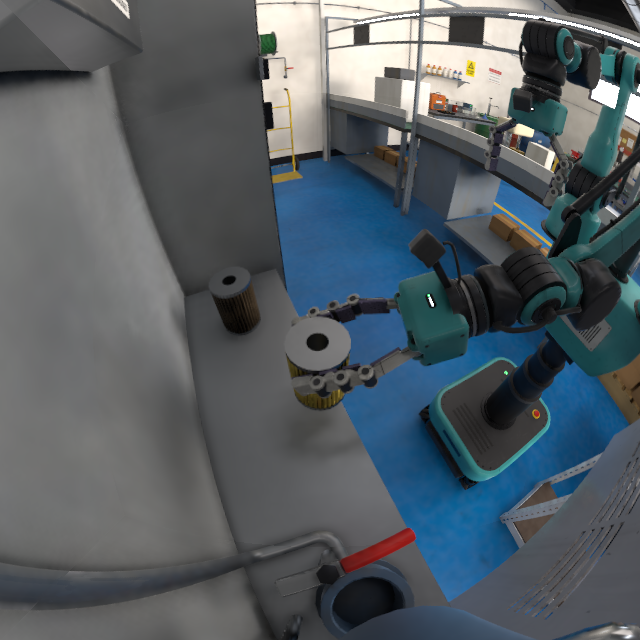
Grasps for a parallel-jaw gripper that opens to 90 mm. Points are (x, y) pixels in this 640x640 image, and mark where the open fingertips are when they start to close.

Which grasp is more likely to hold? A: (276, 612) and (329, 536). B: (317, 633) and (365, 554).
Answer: A

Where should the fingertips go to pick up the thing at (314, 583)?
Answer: [[300, 556], [317, 595]]

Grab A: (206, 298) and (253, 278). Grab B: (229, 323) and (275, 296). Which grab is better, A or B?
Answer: A

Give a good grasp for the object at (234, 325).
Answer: [[208, 302], [258, 285]]

